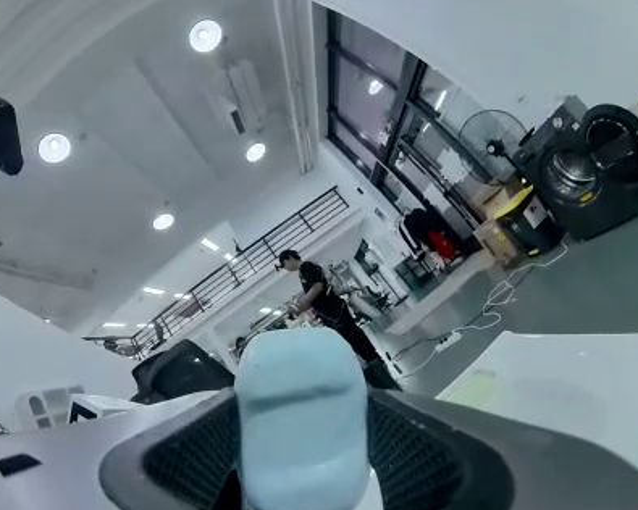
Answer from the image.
Prompt: Which of these is closer to the viewer: pixel [265, 70] or pixel [498, 268]?
Response: Pixel [498, 268].

Prompt: I need to know which is nearer the camera, pixel [320, 110] or pixel [131, 142].
Response: Pixel [131, 142].

Prompt: Where along the depth axis is pixel [433, 83], counting from the camera? Use metres.
Response: 3.18 meters.

Prompt: Which one is farther, camera-wise: pixel [243, 89] or pixel [293, 181]?
Response: Pixel [293, 181].

